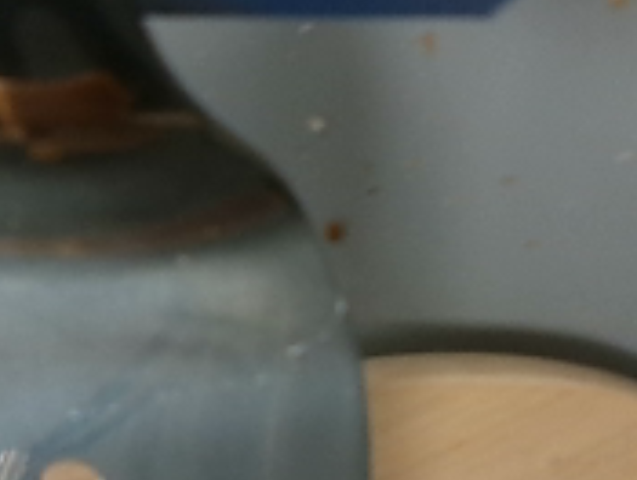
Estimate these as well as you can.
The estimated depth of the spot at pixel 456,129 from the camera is 14.8 cm.
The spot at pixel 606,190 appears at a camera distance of 15.3 cm.
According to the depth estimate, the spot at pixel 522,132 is 14.9 cm from the camera.
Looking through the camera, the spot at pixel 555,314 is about 15.6 cm away.
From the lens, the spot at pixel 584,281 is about 15.6 cm away.
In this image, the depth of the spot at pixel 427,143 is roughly 14.7 cm.
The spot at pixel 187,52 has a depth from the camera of 13.9 cm.
